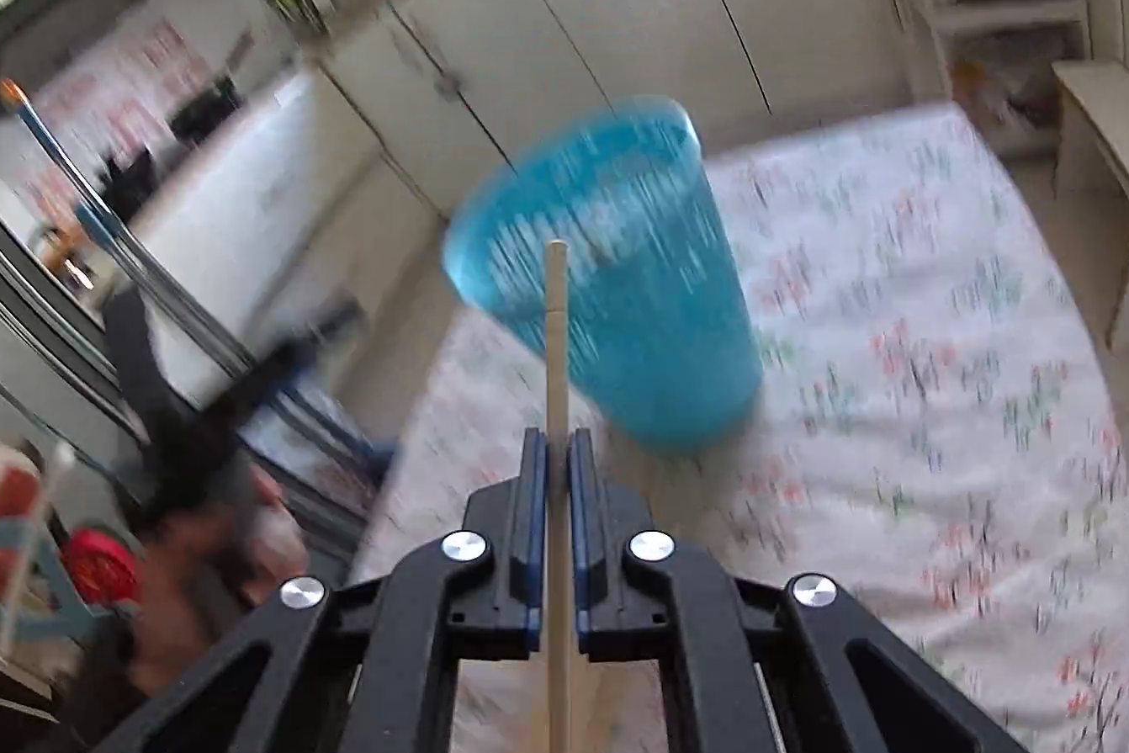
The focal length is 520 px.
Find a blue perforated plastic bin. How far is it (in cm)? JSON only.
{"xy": [664, 353], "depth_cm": 23.4}
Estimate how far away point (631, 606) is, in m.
0.07
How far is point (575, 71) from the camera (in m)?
1.15
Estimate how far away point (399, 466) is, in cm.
41.0
